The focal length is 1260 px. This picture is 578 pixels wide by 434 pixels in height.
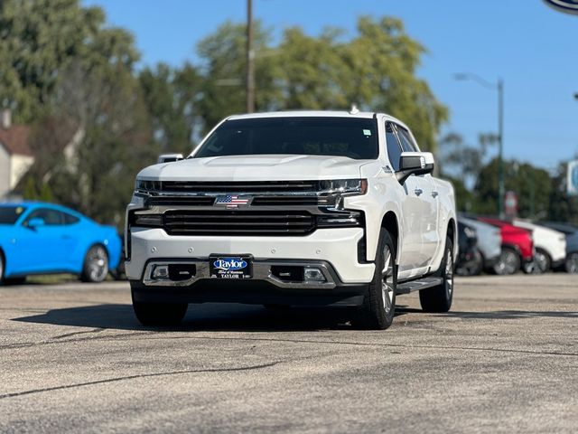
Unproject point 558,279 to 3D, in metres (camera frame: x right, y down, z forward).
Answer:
(4.97, 1.16, 23.23)

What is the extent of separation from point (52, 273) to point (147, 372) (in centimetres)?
1391

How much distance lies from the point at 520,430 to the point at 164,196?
5063mm

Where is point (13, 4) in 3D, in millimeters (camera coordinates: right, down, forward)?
(-17491, -13426, 79875)

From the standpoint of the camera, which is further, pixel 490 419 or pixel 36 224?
pixel 36 224

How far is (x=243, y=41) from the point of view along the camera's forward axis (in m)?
76.8

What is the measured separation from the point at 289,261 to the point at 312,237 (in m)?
0.27

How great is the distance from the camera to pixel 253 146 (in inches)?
465

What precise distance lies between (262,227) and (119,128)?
55.0 meters

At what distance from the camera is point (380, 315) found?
10.5 meters

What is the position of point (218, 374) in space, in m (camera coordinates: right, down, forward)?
(-0.44, 0.97, 7.79)

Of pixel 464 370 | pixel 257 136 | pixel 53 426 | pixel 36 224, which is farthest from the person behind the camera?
pixel 36 224

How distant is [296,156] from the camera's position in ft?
35.7

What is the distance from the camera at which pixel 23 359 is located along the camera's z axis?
8.72m

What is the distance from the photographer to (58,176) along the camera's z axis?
5812 centimetres

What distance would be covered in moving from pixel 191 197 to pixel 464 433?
4831mm

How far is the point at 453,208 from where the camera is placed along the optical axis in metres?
14.3

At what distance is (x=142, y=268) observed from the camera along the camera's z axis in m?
10.5

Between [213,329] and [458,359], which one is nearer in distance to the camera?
[458,359]

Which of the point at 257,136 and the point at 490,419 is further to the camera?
the point at 257,136

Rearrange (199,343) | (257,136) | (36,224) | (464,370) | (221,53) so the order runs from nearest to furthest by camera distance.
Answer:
1. (464,370)
2. (199,343)
3. (257,136)
4. (36,224)
5. (221,53)

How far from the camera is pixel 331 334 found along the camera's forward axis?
1040 centimetres

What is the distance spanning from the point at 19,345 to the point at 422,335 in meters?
3.20
